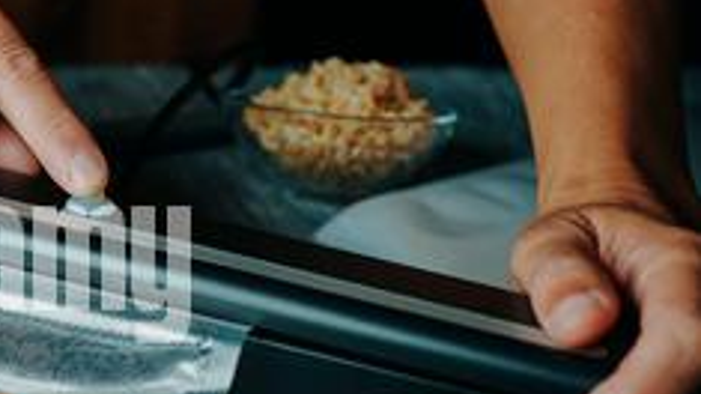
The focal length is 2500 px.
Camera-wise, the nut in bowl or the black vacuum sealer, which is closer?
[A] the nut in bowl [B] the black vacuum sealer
B

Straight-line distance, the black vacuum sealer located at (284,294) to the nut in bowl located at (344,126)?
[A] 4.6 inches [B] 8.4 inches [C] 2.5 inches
B

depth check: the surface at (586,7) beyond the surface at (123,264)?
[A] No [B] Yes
B

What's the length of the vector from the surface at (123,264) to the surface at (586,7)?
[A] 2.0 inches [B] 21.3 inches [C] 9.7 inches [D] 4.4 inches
C

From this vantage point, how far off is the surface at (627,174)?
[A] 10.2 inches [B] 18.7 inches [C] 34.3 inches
C

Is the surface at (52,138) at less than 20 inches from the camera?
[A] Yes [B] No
B

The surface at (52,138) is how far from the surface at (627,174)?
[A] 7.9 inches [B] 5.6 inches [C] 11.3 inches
A

